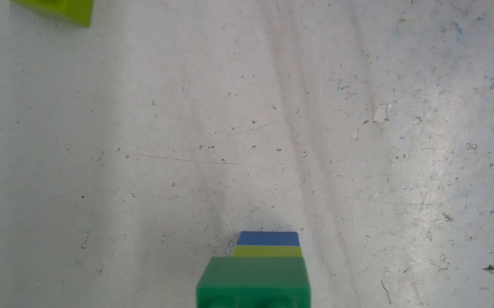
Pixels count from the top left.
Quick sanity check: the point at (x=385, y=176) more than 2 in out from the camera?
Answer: yes
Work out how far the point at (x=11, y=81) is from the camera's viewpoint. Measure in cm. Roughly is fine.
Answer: approx. 15 cm
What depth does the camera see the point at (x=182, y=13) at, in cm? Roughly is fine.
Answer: approx. 14 cm
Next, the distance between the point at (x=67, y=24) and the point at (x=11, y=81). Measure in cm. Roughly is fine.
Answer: approx. 4 cm
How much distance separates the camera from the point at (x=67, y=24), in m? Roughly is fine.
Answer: approx. 0.15 m
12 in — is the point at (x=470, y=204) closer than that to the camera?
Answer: yes
